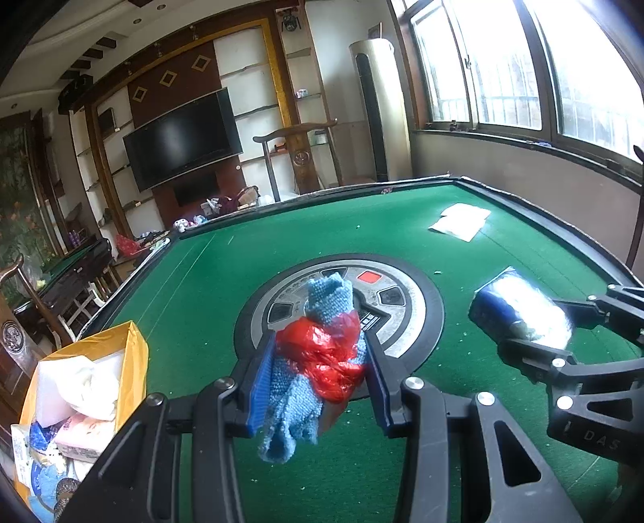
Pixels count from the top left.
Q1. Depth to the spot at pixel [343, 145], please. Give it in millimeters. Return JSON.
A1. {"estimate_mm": 2169}

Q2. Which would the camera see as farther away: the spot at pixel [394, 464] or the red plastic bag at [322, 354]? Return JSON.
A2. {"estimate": "spot at pixel [394, 464]"}

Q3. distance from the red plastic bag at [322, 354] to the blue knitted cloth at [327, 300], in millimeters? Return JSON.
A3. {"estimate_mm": 22}

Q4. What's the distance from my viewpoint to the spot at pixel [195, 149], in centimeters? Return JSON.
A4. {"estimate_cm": 196.5}

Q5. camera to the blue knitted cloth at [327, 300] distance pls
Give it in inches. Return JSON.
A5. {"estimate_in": 4.0}

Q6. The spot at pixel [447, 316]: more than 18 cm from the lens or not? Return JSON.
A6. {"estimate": true}

